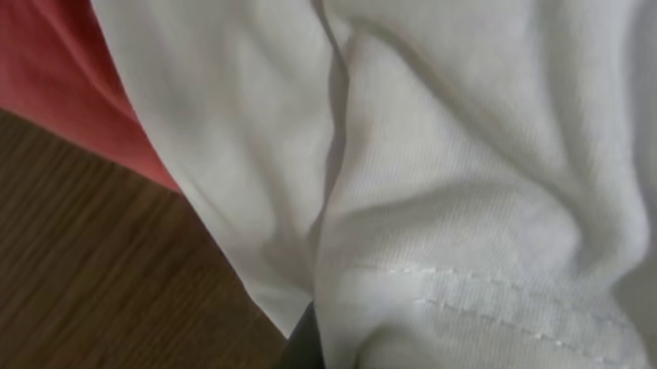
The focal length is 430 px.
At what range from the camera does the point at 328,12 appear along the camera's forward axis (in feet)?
0.258

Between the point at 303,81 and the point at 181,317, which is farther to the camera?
the point at 181,317

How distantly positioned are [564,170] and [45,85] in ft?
0.384

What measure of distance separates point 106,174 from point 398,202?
3.17 inches

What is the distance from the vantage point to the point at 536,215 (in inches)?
2.86

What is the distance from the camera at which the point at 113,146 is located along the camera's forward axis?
107 millimetres

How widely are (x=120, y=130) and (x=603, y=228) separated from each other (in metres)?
0.104

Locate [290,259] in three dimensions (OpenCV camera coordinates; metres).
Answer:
(-0.008, 0.016, 0.094)

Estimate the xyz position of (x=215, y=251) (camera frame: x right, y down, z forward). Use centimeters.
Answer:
(-2.8, 1.7, 10.9)

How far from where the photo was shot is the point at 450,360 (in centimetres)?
7.3

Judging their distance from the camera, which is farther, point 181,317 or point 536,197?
point 181,317

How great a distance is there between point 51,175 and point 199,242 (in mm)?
46

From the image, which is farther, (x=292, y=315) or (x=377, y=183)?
(x=292, y=315)

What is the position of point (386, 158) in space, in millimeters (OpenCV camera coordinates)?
(10, -5, 76)

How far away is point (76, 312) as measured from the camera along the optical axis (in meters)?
0.116

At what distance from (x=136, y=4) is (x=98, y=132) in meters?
0.034

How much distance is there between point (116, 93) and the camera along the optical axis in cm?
9.9

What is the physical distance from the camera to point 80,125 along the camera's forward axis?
0.107 meters

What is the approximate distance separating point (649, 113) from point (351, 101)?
0.050m

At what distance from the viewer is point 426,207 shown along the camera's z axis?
0.074 meters

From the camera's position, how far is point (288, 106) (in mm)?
85
